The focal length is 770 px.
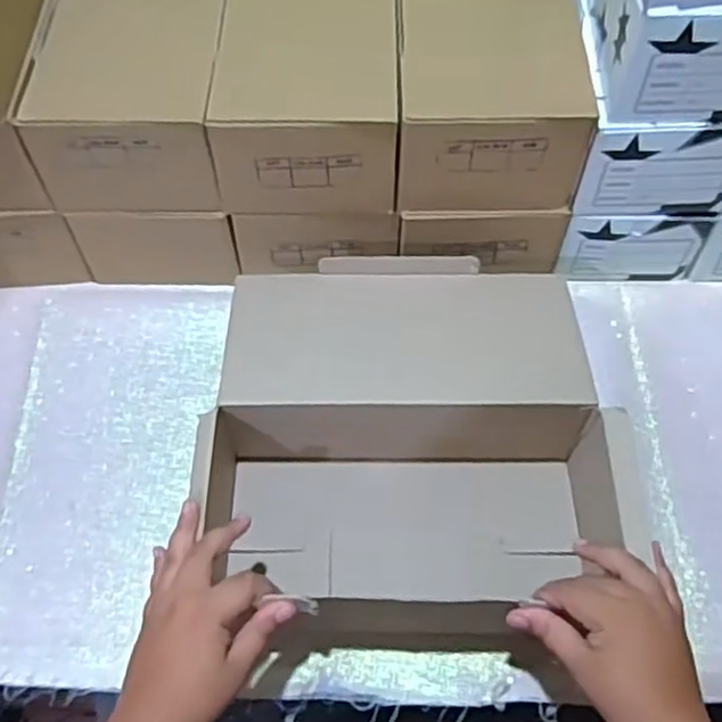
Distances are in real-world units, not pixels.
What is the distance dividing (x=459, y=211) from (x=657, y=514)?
0.288 metres

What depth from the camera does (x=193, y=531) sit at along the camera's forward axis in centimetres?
49.7

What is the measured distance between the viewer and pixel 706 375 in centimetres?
68.2

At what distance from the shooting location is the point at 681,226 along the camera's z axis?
25.82 inches

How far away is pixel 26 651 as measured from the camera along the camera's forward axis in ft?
1.829

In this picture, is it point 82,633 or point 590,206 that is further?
point 590,206

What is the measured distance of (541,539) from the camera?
1.945ft

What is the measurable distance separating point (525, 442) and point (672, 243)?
220 millimetres

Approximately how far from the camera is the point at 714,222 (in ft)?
2.137

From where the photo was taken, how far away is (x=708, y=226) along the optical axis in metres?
0.655

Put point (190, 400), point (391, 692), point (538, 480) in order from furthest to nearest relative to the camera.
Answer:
point (190, 400)
point (538, 480)
point (391, 692)

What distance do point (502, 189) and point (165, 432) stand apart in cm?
34.0

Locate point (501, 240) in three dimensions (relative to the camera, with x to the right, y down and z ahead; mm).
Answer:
(120, -103, 671)

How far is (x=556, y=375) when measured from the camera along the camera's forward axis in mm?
582

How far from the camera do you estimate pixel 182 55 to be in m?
0.594

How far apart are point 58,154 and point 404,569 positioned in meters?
0.410

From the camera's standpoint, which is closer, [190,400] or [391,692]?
[391,692]

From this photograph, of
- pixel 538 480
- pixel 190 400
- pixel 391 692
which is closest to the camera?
pixel 391 692

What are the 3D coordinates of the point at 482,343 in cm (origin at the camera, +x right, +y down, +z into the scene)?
(9.4, -1.3, 60.9)

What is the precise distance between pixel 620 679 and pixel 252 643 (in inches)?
8.42

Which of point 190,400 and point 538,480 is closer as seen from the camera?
point 538,480

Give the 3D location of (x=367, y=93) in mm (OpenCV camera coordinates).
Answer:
(4, -195, 569)

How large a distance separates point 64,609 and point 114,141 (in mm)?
355
